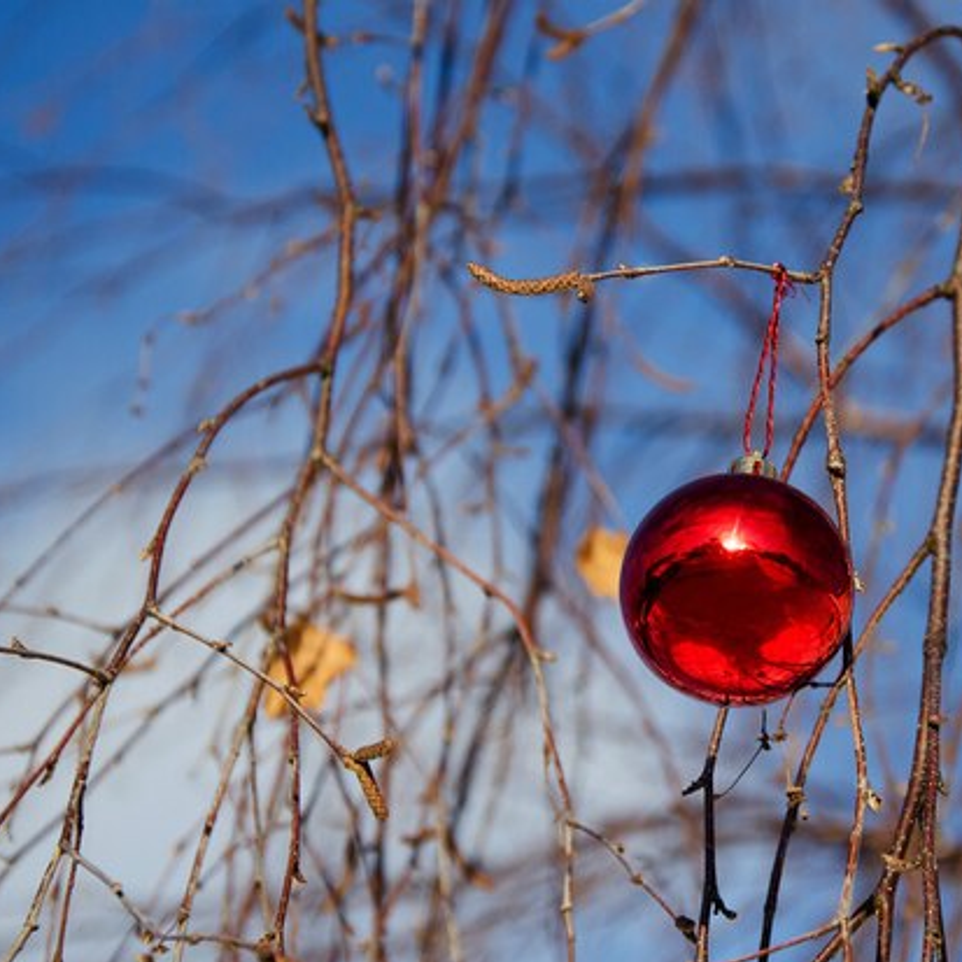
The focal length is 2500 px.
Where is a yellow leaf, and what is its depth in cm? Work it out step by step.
Pixel: (308, 667)
Edge pixels: (266, 716), (334, 634)
Span in the image = sqrt((334 - 266)**2 + (716 - 634)**2) = 107 px
Physical span ~ 3.3 cm
Distance from the camera = focal length * physical span / span in the image = 2500 * 3.3 / 107 = 77.1 cm
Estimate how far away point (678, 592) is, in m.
0.587
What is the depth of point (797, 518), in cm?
58.1
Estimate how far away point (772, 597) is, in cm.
57.9
